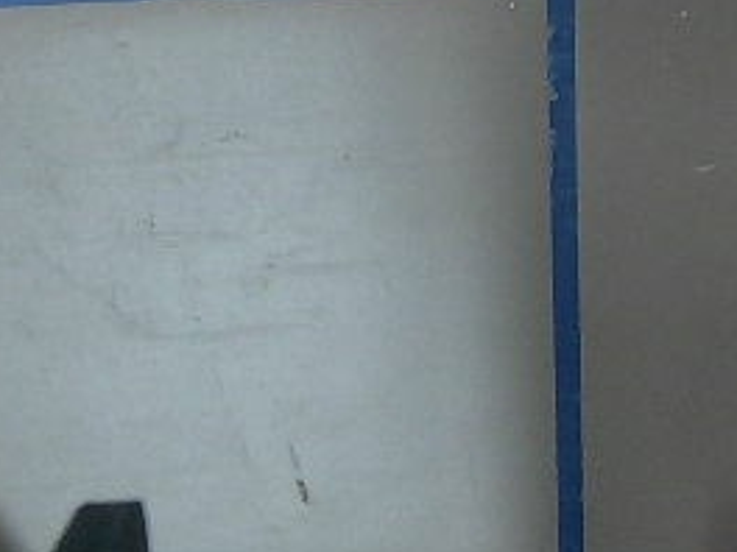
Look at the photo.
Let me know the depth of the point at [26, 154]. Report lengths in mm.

472 mm

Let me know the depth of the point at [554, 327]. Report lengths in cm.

47.9 cm

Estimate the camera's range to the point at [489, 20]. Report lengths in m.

0.451 m

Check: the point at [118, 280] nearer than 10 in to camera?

no

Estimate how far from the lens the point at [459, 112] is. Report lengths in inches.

18.1 in

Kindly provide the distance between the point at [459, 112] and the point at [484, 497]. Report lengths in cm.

14.8 cm

